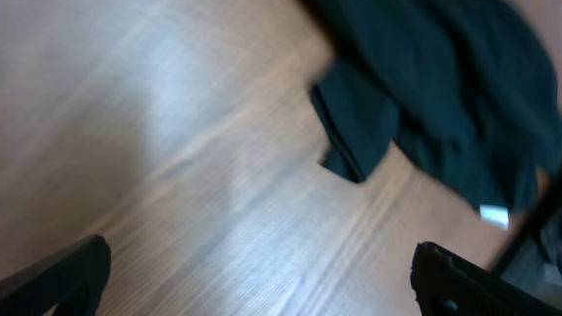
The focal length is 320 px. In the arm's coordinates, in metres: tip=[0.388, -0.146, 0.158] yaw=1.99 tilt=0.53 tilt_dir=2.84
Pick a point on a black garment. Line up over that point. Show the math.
Black garment: pixel (437, 84)
Spot straight below the gripper: (185, 168)
Gap right in the picture ≈ 0.253 m
Gap up in the picture ≈ 0.078 m
Picture right, in the arm's axes = (cos(yaw), sin(yaw)) = (cos(1.99), sin(1.99)) = (-0.407, 0.913)
Picture up, in the arm's axes = (-sin(yaw), cos(yaw)) = (-0.913, -0.407)
Move = gap right × picture right + gap up × picture up = 0.253 × (-0.407, 0.913) + 0.078 × (-0.913, -0.407) = (-0.174, 0.199) m
Target = tip + move = (0.388, -0.146) + (-0.174, 0.199) = (0.214, 0.053) m
Distance to move = √((-0.174)² + 0.199²) = 0.264 m
Lined up to begin with (within 0.02 m)? 0.264 ≥ 0.02, so no
